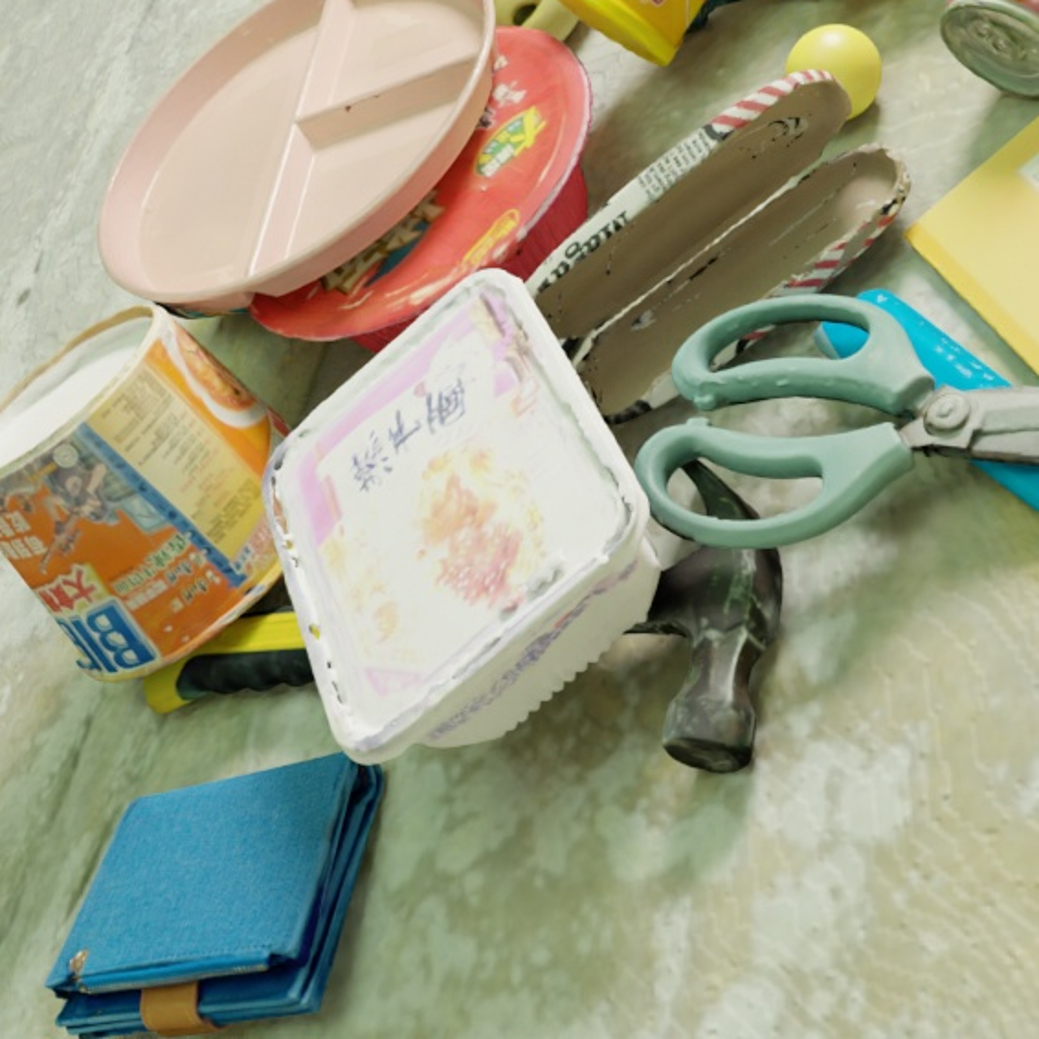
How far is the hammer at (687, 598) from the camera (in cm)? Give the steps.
Edge pixels: (144, 682), (753, 750)
Real size parallel to the image plane ≈ 24.8 cm
Apparent size = √((753 - 144)² + (750 - 682)²) = 613 px
Focal length ≈ 1680 px
Depth = focal length × real size / apparent size = 1680 × 24.8 / 613 = 68.0 cm
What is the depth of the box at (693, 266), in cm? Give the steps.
Edge pixels: (578, 373), (885, 149)
Real size parallel to the image plane ≈ 15.2 cm
Apparent size = √((885 - 578)² + (373 - 149)²) = 380 px
Depth = focal length × real size / apparent size = 1680 × 15.2 / 380 = 67.2 cm
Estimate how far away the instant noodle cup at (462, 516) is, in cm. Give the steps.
Edge pixels: (347, 379), (541, 703)
Real size parallel to the image plane ≈ 14.0 cm
Apparent size = √((541 - 347)² + (703 - 379)²) = 378 px
Depth = focal length × real size / apparent size = 1680 × 14.0 / 378 = 62.2 cm
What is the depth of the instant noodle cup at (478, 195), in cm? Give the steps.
Edge pixels: (562, 42), (293, 339)
Real size parallel to the image plane ≈ 19.0 cm
Apparent size = √((562 - 293)² + (339 - 42)²) = 401 px
Depth = focal length × real size / apparent size = 1680 × 19.0 / 401 = 79.6 cm
